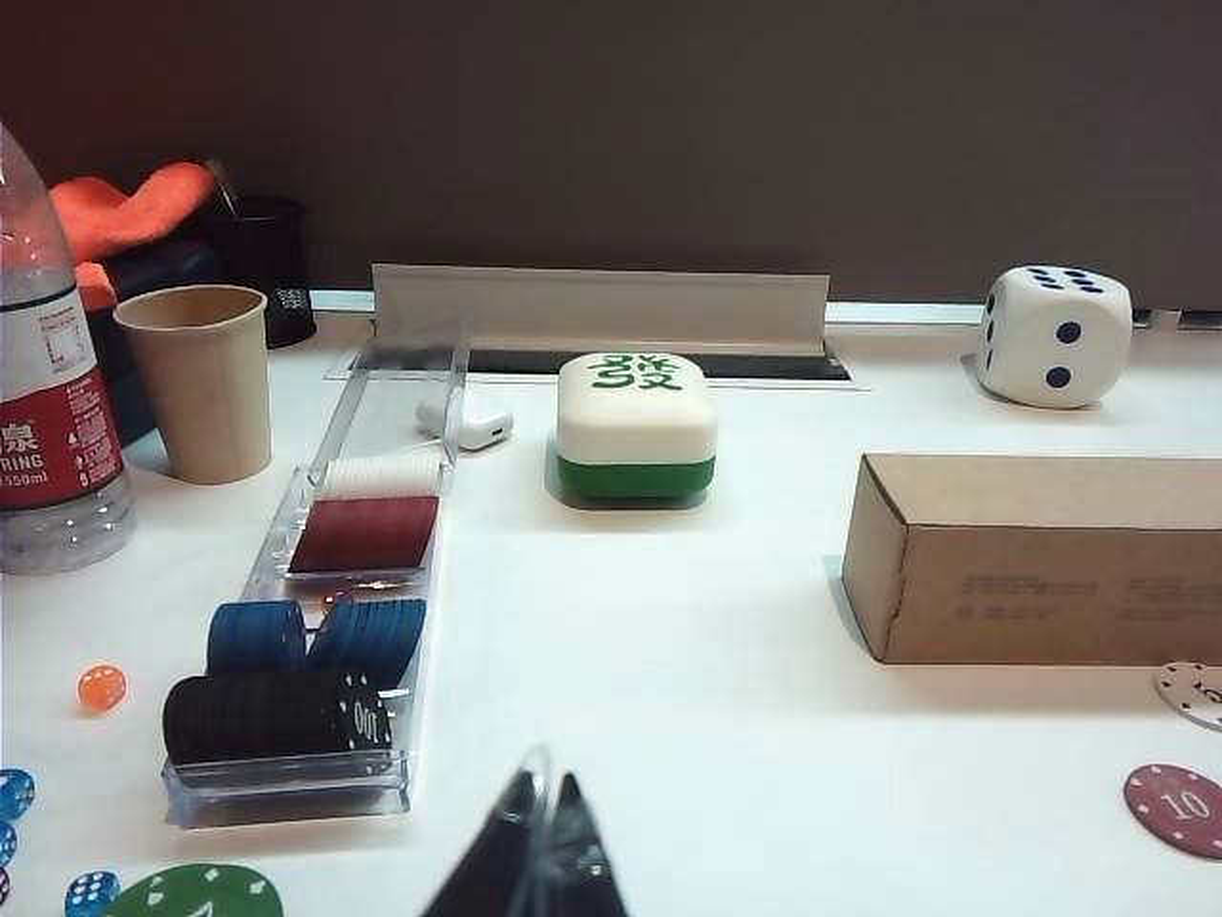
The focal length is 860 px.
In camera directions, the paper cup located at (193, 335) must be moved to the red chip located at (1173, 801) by 406mm to the right, 181mm down and 134mm back.
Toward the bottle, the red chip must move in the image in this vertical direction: up.
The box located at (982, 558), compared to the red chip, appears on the left side in the image.
